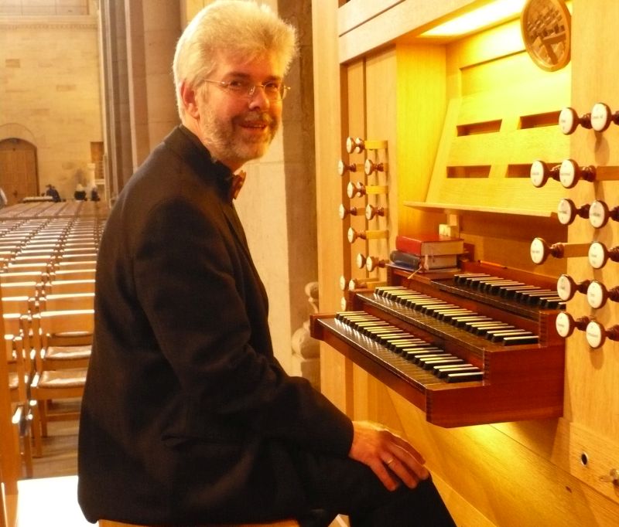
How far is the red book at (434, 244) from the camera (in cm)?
268.4
